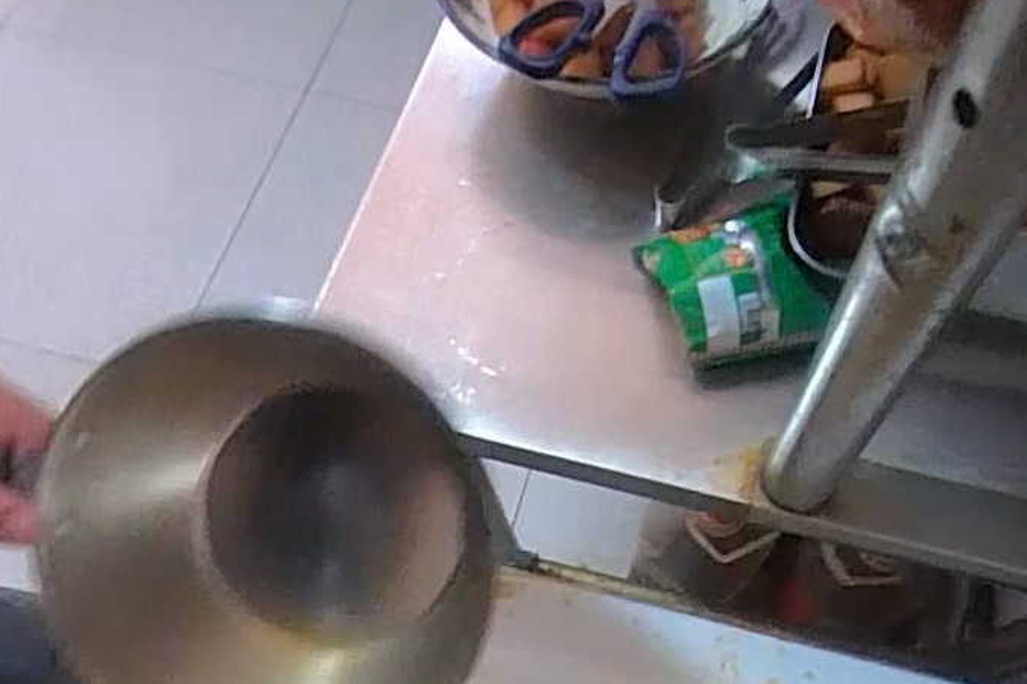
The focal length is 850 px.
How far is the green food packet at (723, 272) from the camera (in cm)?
45.7
